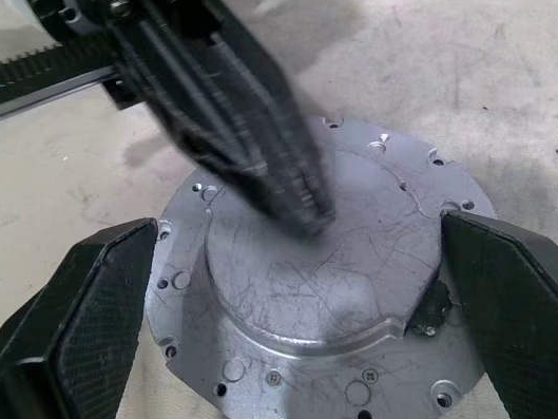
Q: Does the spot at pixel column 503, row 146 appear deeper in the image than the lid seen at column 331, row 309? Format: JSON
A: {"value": true}
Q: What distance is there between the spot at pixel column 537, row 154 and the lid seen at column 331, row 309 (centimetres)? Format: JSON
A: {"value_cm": 10.8}
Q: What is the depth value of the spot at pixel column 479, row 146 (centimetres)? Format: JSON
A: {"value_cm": 15.4}
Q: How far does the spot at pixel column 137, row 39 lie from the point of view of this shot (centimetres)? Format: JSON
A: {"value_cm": 10.0}
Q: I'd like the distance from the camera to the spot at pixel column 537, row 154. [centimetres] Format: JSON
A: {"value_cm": 15.0}
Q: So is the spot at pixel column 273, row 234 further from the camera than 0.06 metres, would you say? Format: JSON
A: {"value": true}
